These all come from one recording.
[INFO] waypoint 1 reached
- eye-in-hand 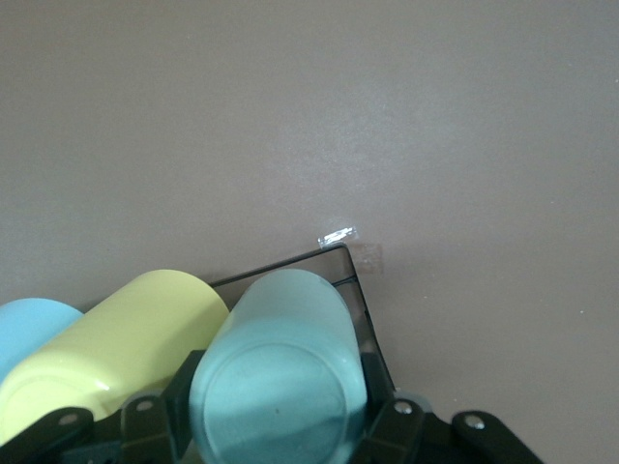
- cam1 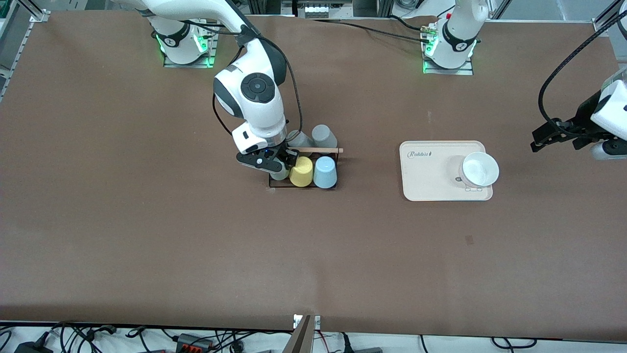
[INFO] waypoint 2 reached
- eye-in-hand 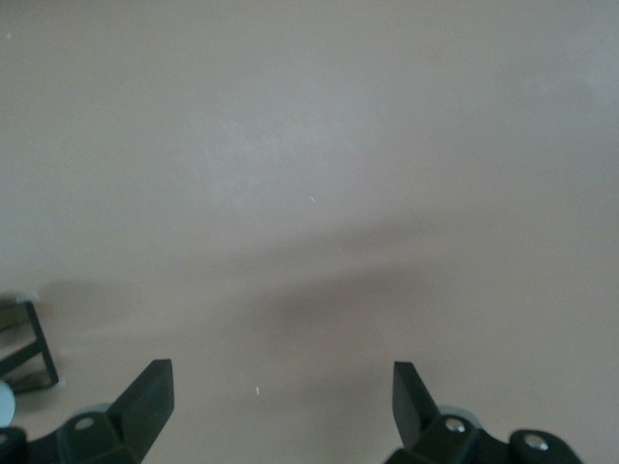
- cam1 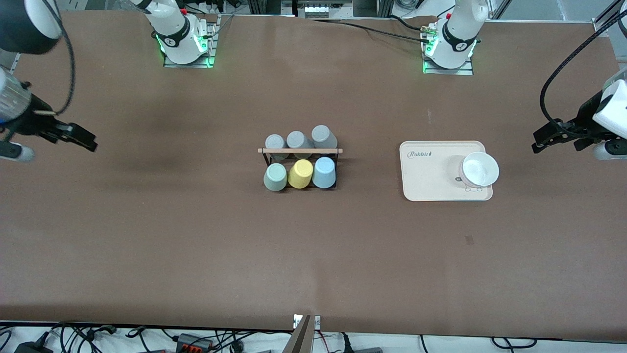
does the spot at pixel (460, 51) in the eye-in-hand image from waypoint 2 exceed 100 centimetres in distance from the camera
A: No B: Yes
A

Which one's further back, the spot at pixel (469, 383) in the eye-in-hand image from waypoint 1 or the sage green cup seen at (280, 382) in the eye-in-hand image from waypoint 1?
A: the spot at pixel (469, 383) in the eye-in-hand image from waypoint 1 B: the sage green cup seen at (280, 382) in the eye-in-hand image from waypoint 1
A

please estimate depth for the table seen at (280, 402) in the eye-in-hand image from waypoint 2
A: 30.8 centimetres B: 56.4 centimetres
B

